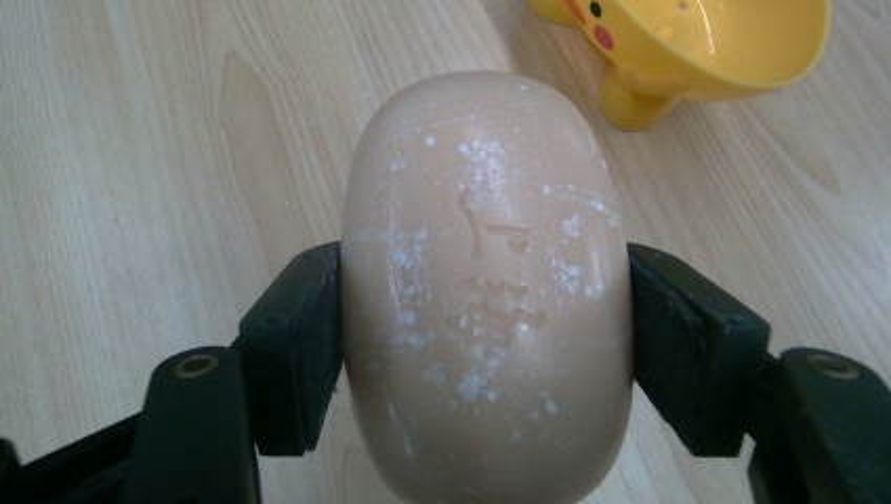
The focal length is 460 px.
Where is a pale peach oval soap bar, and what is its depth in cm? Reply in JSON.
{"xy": [486, 288], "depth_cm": 7.4}
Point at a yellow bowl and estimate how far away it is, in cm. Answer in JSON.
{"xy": [753, 57], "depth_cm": 16.1}
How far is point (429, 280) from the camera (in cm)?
7.6
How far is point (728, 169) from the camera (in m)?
0.194
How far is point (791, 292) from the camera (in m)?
0.183
